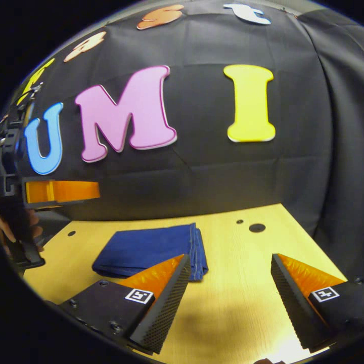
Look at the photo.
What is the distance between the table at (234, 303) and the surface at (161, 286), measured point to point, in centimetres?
25.4 centimetres.
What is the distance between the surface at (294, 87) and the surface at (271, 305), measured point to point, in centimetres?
71.6 centimetres.
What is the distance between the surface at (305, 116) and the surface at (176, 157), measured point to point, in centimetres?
48.0 centimetres.
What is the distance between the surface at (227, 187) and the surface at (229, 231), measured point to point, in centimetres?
16.6 centimetres.
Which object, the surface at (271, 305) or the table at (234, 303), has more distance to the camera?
The table at (234, 303).
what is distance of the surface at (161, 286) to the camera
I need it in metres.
0.090 metres.
